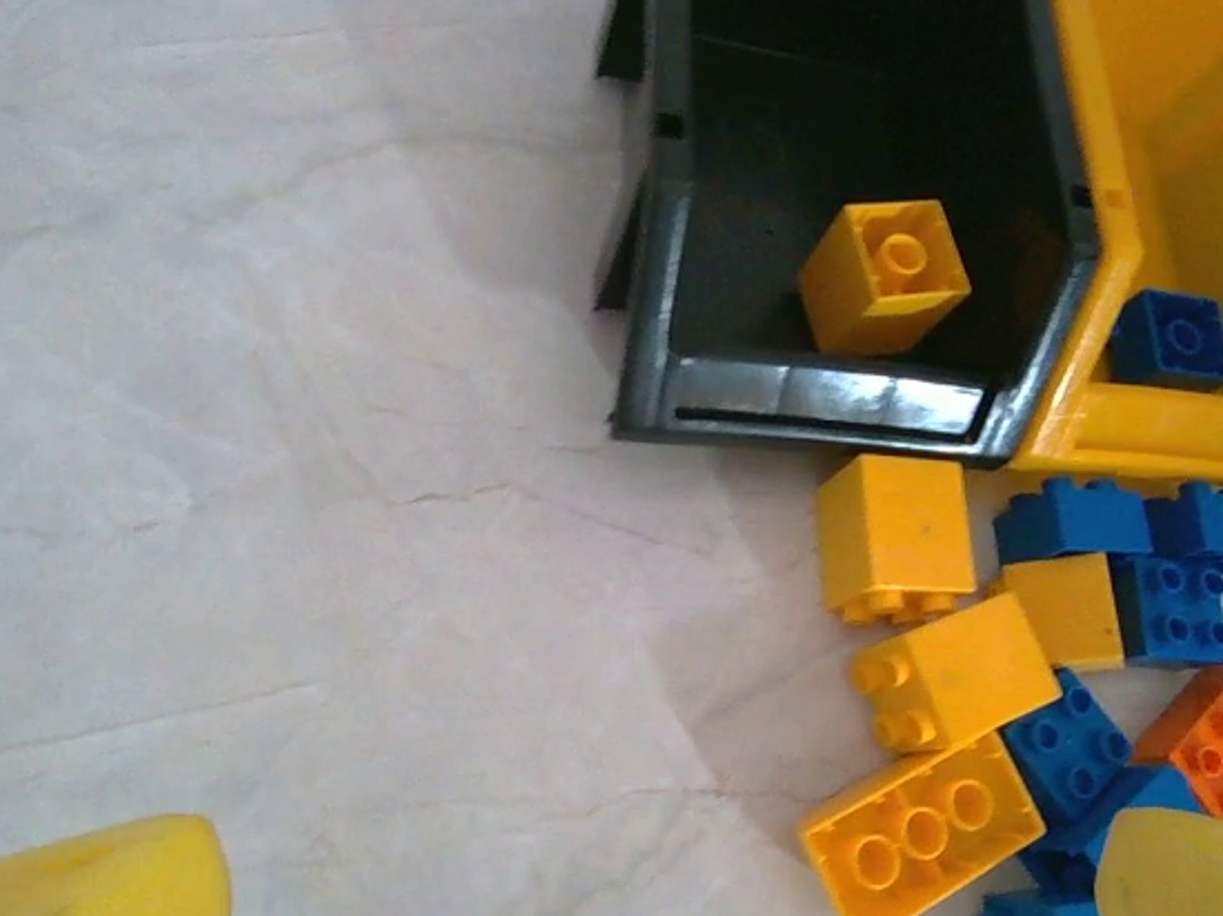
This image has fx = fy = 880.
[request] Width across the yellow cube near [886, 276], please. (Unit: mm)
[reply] Approximately 50 millimeters
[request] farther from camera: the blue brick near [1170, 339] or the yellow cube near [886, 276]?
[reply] The blue brick
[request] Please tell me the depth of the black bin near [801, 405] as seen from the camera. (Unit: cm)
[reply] Approximately 23.9 centimeters
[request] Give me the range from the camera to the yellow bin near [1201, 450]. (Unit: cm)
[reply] Approximately 26.9 centimeters
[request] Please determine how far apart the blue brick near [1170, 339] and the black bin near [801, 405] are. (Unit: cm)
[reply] Approximately 15.1 centimeters
